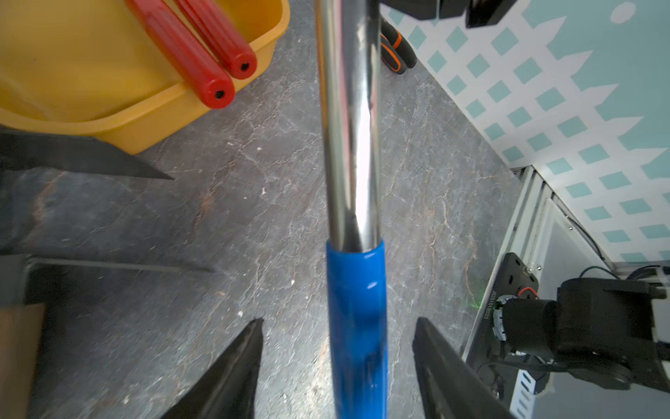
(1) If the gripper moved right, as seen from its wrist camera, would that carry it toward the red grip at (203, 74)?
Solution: No.
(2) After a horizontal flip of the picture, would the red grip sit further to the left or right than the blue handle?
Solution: Right.
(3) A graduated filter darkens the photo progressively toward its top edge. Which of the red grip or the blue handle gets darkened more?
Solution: The red grip.
